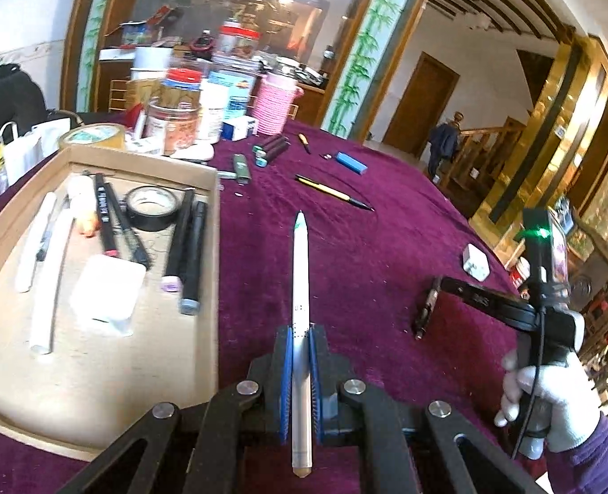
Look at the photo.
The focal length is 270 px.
The distance between the lens and the point at x=483, y=116 is 160.3 inches.
From the point at x=483, y=116 to the point at x=312, y=185 it is 221.8 inches.
The point at x=107, y=87 and the point at x=97, y=331 sit about 58.0 inches from each other.
Of the two, the point at x=107, y=87 and the point at x=97, y=331, the farther is the point at x=107, y=87.
The distance from the camera to the point at x=316, y=58 comes out to 46.3 inches.
Measured from the camera, the closer of the point at x=312, y=185 and the point at x=433, y=176 is the point at x=312, y=185.
The distance from the point at x=316, y=58 to the point at x=433, y=176 is 102.9 inches.
The camera depth at the point at x=505, y=256 is 73.8 inches.
